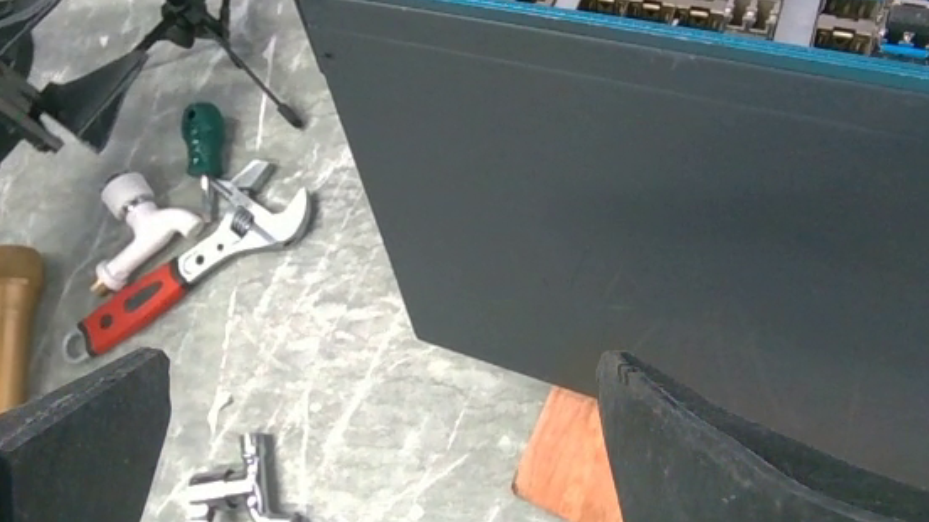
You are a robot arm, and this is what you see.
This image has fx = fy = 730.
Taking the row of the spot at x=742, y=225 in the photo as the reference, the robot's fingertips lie below it.
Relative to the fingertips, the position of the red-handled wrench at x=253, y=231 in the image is higher.
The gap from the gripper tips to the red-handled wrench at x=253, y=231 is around 44 cm.
